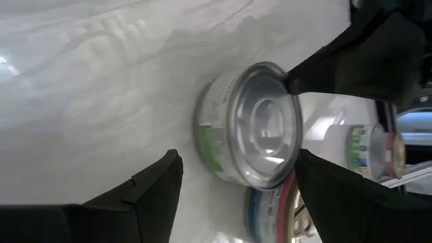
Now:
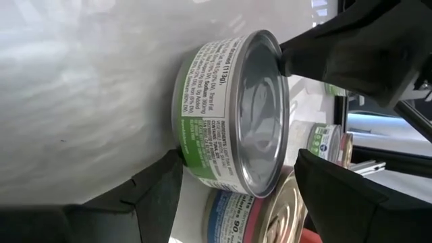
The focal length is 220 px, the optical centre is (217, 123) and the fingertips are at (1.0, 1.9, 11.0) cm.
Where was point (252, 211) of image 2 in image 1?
[281, 198]
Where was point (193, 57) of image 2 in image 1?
[210, 86]
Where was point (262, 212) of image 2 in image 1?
[289, 198]
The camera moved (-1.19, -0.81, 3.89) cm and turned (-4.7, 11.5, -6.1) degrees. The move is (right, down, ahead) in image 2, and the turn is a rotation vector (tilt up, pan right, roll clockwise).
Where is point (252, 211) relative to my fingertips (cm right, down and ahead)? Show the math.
Same point in image 1: (281, 198)
Lens distortion: small
Corrected for the turn = (281, 198) rotated by (4.7, -11.5, 6.1) degrees = (227, 180)
Disparity in y = 180 - 211 = -31 px
Pixels from centre = 180 - 123 = 57 px
Depth = (focal length × move down - pixels from centre × move ahead) / disparity = (220 × (-0.81) - 57 × 3.89) / (-31) = (-178.2 - 221.73) / (-31) = -399.93 / (-31) = 12.9 cm
Right of the camera = (x - centre x) × depth / focal length = (252 - 217) × 12.9 / 220 = 2.1 cm
Down from the camera = (y - centre y) × depth / focal length = (211 - 123) × 12.9 / 220 = 5.2 cm
From the fingertips = (right, down, depth) - fingertips = (2.1, 5.2, 12.9) - (1.0, 1.9, 11.0) = (1.1, 3.3, 1.9) cm
Would the fingertips close on that exact spot? no
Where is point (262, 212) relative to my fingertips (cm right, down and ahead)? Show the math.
Same point in image 1: (289, 198)
Lens distortion: small
Corrected for the turn = (289, 198) rotated by (4.7, -11.5, 6.1) degrees = (235, 180)
Disparity in y = 180 - 212 = -32 px
Pixels from centre = 180 - 123 = 57 px
Depth = (focal length × move down - pixels from centre × move ahead) / disparity = (220 × (-0.81) - 57 × 3.89) / (-32) = (-178.2 - 221.73) / (-32) = -399.93 / (-32) = 12.5 cm
Right of the camera = (x - centre x) × depth / focal length = (262 - 217) × 12.5 / 220 = 2.6 cm
Down from the camera = (y - centre y) × depth / focal length = (212 - 123) × 12.5 / 220 = 5.1 cm
From the fingertips = (right, down, depth) - fingertips = (2.6, 5.1, 12.5) - (1.0, 1.9, 11.0) = (1.6, 3.2, 1.5) cm
Would the fingertips close on that exact spot? no
